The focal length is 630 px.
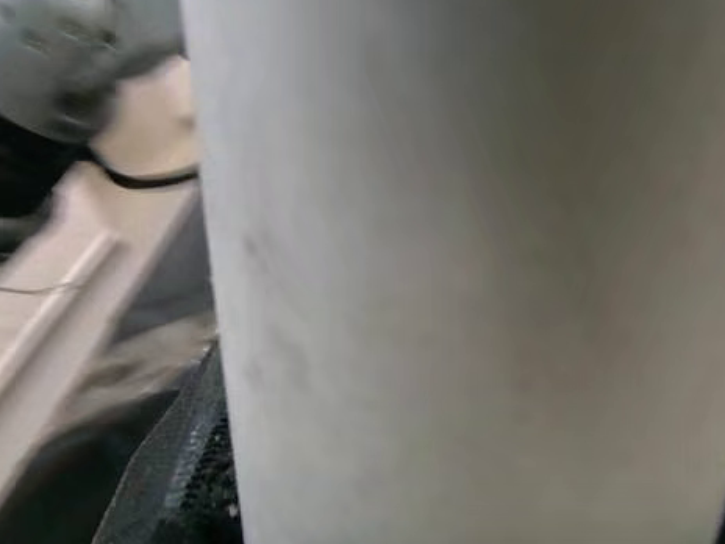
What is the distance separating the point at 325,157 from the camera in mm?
46

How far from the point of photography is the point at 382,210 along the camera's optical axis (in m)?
0.046

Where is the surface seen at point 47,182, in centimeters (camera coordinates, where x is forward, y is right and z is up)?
(22.7, -11.4, 3.3)

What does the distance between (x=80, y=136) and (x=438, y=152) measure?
0.204m

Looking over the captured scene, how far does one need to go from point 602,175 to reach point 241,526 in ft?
0.155

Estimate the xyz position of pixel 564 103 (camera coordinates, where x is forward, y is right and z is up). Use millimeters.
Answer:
(40, 13, 11)

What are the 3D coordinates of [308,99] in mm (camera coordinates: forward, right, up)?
(44, -4, 12)

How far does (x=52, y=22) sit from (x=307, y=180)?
0.571 ft

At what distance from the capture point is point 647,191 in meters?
0.043

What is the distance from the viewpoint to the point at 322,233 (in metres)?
0.048

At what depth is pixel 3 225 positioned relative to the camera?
231mm

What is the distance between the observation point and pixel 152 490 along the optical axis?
0.207 feet

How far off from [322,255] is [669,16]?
29 millimetres

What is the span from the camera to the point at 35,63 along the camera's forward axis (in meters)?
0.191

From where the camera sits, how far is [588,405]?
1.97 inches

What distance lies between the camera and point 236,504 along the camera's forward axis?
0.207 ft
